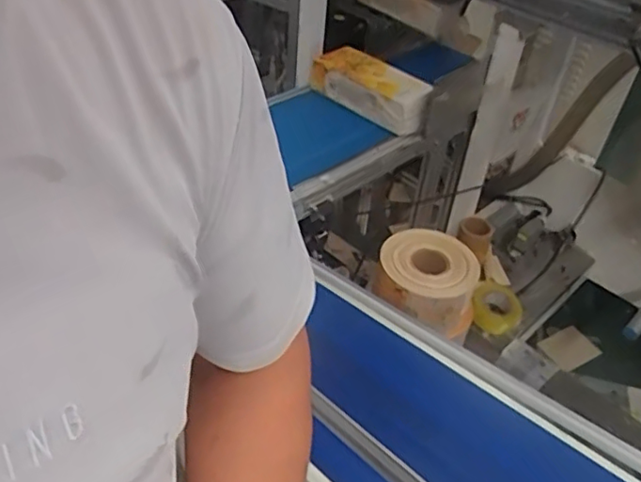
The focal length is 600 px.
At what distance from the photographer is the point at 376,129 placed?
4.884 feet

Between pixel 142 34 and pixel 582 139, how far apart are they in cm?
209.3

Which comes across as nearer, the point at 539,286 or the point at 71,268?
the point at 71,268

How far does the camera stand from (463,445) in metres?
0.939

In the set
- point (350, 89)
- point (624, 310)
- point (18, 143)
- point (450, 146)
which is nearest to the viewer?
point (18, 143)

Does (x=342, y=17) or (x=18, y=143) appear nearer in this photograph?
(x=18, y=143)

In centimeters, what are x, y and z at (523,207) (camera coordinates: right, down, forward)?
(66.9, -11.0, 197.1)

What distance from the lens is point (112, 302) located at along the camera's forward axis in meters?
0.247

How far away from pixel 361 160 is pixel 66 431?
1.291m

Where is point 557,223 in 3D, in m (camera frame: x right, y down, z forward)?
(0.753, -0.055, 1.902)

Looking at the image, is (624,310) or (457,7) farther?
(624,310)

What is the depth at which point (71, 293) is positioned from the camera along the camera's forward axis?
228 millimetres

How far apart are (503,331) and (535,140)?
0.715 meters

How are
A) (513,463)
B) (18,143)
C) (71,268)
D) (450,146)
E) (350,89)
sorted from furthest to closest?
1. (450,146)
2. (350,89)
3. (513,463)
4. (71,268)
5. (18,143)

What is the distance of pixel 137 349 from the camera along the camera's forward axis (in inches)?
10.52

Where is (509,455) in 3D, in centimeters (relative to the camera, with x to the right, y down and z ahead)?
(29.3, 33.1, 92.8)

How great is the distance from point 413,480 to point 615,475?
34.4 cm

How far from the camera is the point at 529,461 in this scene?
92.0 cm

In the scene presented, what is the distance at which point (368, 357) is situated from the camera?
106.7 cm

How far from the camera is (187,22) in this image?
0.281 meters

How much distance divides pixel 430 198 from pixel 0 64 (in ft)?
5.298

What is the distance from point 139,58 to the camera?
0.836ft

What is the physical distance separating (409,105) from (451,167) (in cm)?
37.7
